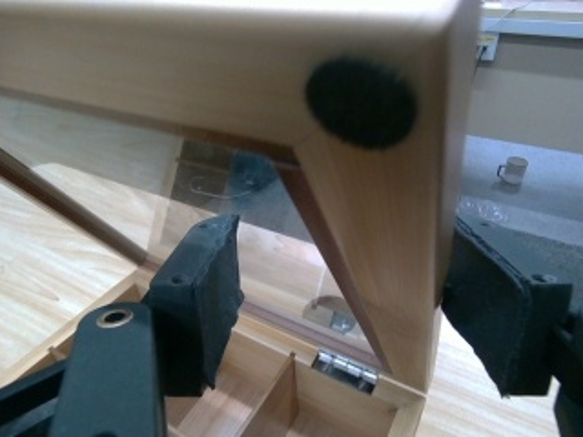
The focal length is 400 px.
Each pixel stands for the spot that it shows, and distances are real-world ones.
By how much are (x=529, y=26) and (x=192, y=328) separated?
4.687 feet

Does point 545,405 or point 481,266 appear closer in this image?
point 481,266

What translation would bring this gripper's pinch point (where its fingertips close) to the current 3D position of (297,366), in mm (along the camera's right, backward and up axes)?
(-10, -139, -88)

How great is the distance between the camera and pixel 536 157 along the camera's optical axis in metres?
1.913

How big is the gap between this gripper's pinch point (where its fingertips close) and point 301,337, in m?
0.155

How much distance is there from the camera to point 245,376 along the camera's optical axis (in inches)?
11.70

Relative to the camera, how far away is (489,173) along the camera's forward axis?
71.60 inches

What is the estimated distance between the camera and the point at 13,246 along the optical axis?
18.61 inches

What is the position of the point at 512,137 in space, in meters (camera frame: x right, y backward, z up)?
(0.774, -1.343, 0.284)

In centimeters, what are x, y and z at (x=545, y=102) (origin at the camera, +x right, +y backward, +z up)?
(82.0, -123.3, 37.4)

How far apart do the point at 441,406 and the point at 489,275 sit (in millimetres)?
252

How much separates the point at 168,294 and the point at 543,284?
0.217 ft

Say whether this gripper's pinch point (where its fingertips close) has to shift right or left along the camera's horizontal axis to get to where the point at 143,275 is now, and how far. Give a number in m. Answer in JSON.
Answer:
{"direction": "left", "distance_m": 0.126}

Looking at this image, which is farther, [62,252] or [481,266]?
[62,252]

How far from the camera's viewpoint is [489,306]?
0.254 ft

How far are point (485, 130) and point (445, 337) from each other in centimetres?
126.5

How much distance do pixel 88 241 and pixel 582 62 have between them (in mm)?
1369

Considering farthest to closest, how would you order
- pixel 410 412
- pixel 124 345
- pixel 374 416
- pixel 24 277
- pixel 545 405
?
1. pixel 24 277
2. pixel 545 405
3. pixel 374 416
4. pixel 410 412
5. pixel 124 345

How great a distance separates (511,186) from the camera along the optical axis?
5.635ft

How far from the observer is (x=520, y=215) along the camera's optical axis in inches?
61.01

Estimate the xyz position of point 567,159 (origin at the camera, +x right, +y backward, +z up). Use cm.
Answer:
(135.9, -187.6, 29.2)

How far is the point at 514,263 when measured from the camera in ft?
0.239

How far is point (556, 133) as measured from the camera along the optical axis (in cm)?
126.1

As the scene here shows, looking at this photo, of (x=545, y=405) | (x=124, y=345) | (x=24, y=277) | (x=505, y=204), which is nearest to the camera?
(x=124, y=345)

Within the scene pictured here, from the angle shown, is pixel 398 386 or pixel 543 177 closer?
pixel 398 386

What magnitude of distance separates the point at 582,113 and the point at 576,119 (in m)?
0.022

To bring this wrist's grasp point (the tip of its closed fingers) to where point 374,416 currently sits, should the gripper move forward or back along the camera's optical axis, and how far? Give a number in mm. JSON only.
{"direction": "forward", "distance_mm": 123}
